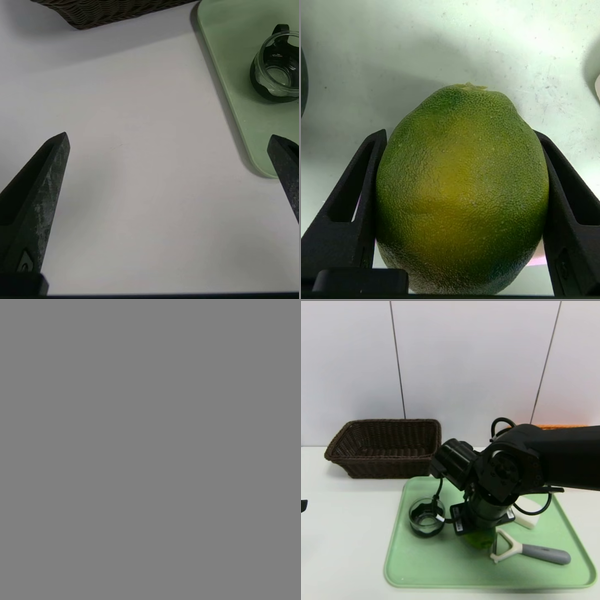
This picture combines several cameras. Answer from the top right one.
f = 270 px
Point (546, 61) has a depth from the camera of 127mm.
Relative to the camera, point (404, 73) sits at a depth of 122mm.
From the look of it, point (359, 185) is 98mm from the camera.
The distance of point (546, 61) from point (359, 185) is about 99mm.
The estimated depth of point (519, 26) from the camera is 121mm.
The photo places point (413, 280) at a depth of 89mm.
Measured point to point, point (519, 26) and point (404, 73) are 55mm apart.
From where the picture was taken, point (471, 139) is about 84mm away.
